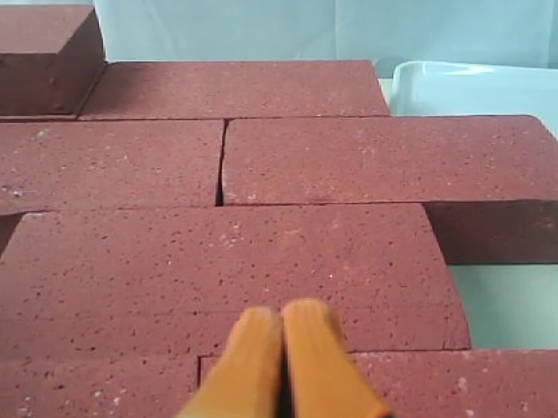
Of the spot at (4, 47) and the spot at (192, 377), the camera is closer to the spot at (192, 377).
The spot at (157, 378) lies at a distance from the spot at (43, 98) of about 27.7 cm.
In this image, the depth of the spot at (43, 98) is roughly 48.1 cm.
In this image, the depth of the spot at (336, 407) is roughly 8.4 cm.
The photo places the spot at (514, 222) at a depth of 41.0 cm.
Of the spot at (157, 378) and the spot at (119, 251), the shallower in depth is the spot at (157, 378).
